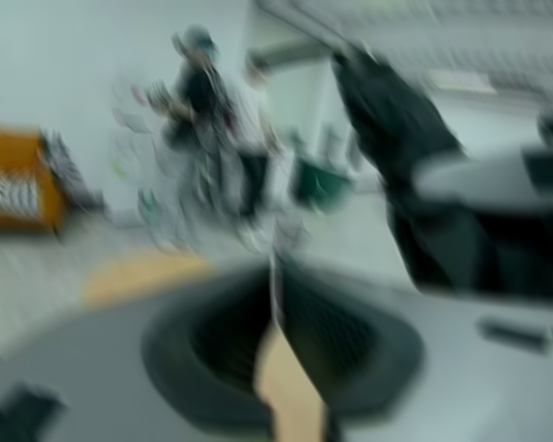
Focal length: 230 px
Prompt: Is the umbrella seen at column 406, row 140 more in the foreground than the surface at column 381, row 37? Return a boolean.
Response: True

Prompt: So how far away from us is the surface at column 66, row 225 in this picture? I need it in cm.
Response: It's 147.2 cm away.

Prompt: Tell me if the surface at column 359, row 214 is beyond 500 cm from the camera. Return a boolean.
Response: False

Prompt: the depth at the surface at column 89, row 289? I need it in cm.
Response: I'd say 62.9 cm.

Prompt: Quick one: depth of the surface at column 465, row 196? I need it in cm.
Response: Approximately 8.6 cm.

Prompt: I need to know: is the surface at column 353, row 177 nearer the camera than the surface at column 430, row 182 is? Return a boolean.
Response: False

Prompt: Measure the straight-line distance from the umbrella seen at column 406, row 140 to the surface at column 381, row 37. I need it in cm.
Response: ~427.8 cm

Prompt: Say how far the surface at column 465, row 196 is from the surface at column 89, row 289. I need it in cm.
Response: About 90.4 cm.

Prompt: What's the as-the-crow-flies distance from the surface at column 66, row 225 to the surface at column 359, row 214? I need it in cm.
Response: It's about 330.8 cm.

